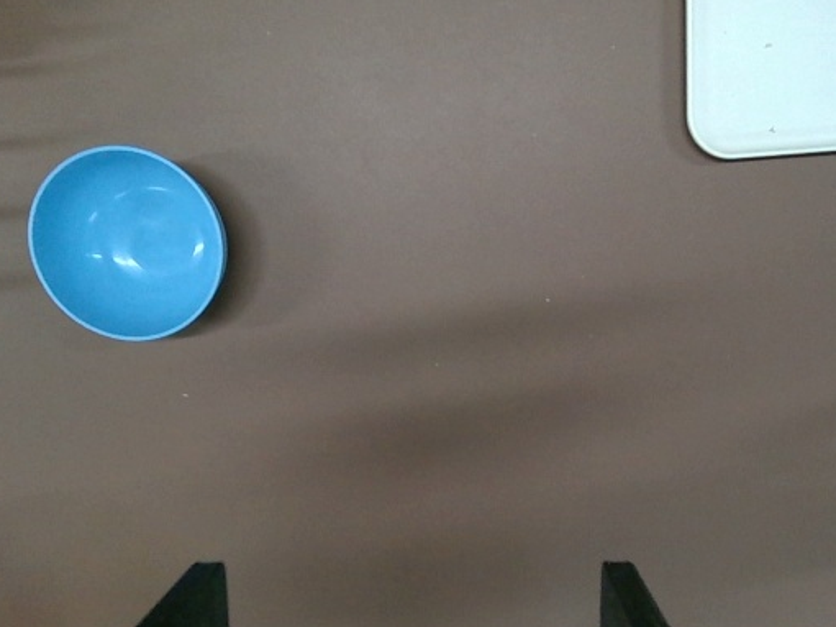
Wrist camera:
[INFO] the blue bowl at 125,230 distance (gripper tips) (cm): 41
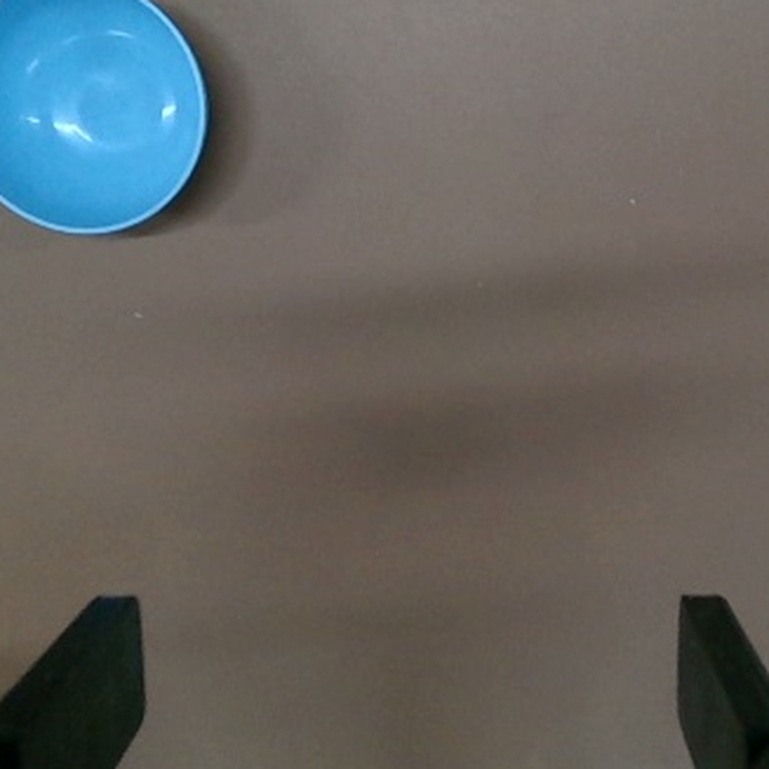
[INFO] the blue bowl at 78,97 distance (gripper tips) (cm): 43
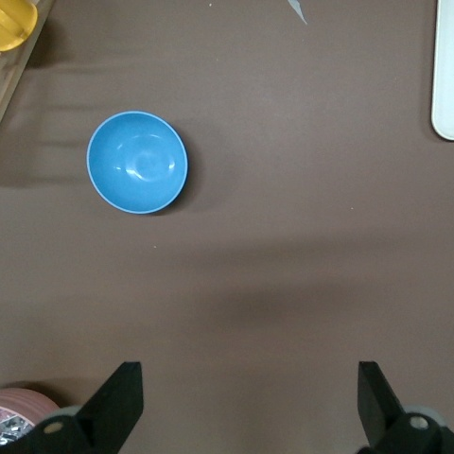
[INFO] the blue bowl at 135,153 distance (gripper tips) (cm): 44
